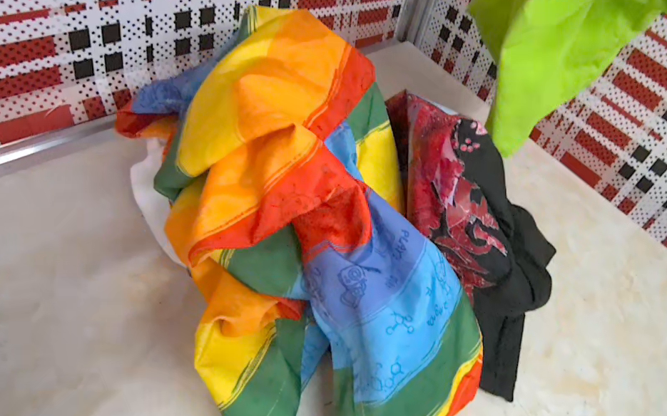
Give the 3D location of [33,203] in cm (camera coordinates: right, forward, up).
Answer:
(-25.7, 46.6, 0.4)

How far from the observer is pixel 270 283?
0.37 m

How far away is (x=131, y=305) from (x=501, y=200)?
12.86 inches

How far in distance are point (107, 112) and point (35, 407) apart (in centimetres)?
31.6

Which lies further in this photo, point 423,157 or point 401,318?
point 423,157

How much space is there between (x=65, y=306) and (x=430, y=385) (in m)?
0.29

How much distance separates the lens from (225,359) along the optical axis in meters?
0.36

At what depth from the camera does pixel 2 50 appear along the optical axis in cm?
48.0

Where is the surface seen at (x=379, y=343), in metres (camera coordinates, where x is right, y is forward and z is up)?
(0.034, 0.325, -0.086)

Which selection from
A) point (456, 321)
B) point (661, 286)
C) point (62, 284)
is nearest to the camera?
point (456, 321)

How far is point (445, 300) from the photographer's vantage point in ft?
1.16

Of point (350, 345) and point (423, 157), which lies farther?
point (423, 157)

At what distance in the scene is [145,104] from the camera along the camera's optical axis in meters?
0.45

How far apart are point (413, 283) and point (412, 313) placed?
2.0 centimetres

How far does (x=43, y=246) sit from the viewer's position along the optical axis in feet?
1.45

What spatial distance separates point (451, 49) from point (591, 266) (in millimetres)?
424

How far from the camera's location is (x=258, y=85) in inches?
13.45

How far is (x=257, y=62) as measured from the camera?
1.245 ft

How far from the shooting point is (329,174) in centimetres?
31.8

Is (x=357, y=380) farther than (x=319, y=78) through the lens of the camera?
No

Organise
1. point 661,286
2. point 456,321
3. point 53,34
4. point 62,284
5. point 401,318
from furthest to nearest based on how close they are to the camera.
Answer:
1. point 661,286
2. point 53,34
3. point 62,284
4. point 456,321
5. point 401,318

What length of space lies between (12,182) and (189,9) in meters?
0.25

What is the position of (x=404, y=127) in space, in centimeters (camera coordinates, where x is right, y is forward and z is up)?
(7.0, 43.6, 7.0)
